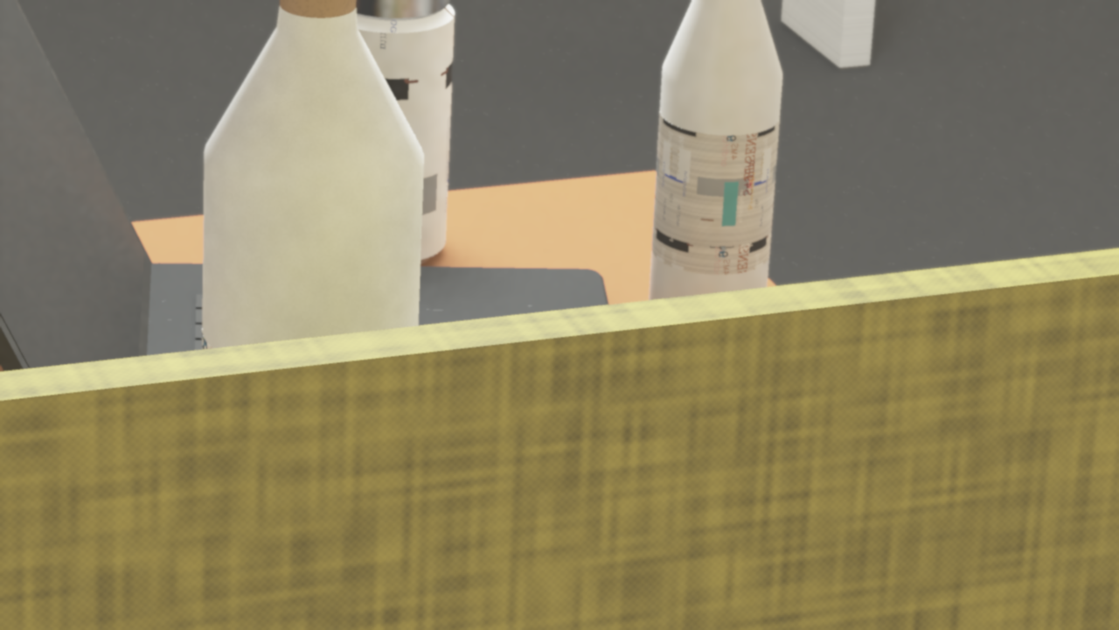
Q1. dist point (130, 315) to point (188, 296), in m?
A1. 0.07 metres

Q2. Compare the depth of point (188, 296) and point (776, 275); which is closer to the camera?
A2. Point (188, 296)

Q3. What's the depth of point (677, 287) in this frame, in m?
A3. 1.98 metres

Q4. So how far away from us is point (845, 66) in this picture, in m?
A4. 4.61 metres

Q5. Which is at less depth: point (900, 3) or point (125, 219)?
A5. Point (125, 219)

